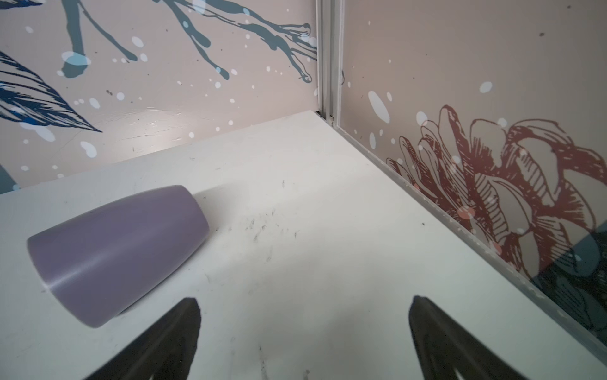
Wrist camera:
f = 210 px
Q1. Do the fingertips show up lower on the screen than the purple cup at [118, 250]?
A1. yep

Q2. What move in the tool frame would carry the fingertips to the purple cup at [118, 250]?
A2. left by 14.7 centimeters, then down by 2.8 centimeters, then forward by 6.6 centimeters

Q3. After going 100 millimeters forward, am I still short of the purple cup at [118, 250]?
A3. nope

